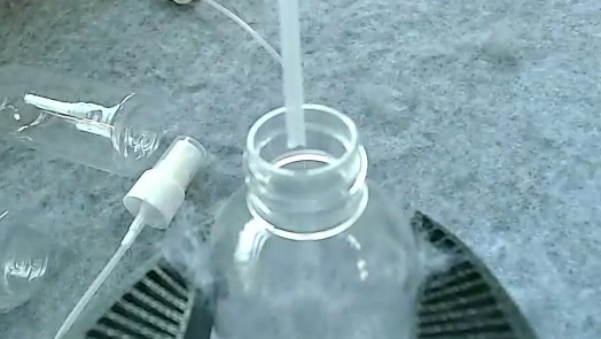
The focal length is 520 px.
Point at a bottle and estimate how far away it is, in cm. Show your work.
Position in the image: (315, 259)
Opposite edges: (213, 265), (419, 265)
Span in the image = 419 - 213 = 206 px
True span ≈ 4.2 cm
Distance from the camera = focal length · true span / span in the image = 520 · 4.2 / 206 = 10.6 cm
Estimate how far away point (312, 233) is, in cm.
10.0
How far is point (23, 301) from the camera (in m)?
0.22
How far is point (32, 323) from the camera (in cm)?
20.9
